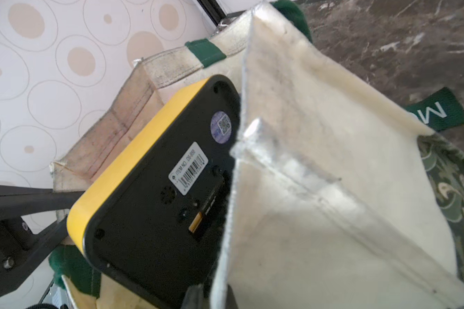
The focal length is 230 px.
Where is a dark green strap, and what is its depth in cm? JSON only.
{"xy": [439, 111], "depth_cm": 23.5}
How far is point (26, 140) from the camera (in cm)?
52.8
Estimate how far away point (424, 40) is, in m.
0.278
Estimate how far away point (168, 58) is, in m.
0.227
